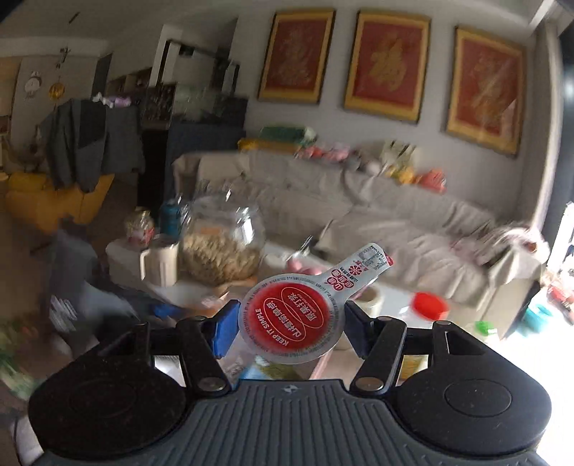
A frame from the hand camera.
The 3D distance between the point at 203,105 and the point at 259,107 comes to 61 cm.
From the viewpoint of this photo, the point at 177,118 is 185 cm away.
As the crow flies, the point at 368,98 to the point at 353,323 is 234 cm.
